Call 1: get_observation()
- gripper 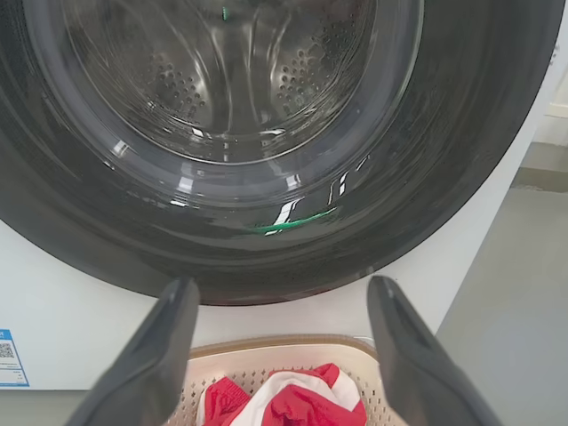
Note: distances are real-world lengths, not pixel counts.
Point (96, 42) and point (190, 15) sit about 0.084 m from each other.
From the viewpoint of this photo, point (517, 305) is 0.881 m away.
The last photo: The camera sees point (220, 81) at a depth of 0.424 m.
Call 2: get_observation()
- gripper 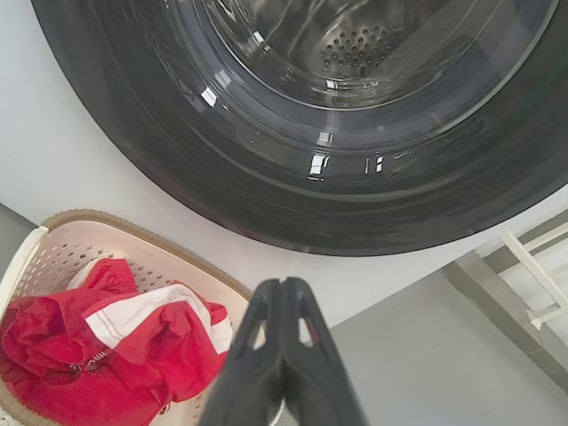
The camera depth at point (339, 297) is 0.527 m.
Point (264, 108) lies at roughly 0.445 m from the camera.
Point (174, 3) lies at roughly 0.387 m from the camera.
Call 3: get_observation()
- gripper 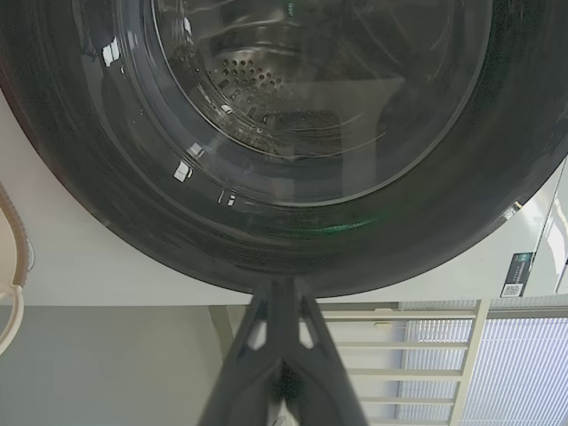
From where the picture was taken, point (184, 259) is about 0.471 m away.
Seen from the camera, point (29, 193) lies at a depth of 0.471 m.
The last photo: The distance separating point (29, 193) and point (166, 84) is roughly 0.199 m.
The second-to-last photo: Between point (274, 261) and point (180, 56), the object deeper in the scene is point (274, 261).
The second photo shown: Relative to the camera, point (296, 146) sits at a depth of 0.452 m.
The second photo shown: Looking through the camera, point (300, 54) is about 0.434 m away.
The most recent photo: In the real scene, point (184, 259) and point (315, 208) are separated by 0.158 m, point to point.
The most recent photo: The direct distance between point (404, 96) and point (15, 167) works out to 0.416 m.
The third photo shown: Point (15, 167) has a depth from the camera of 0.459 m.
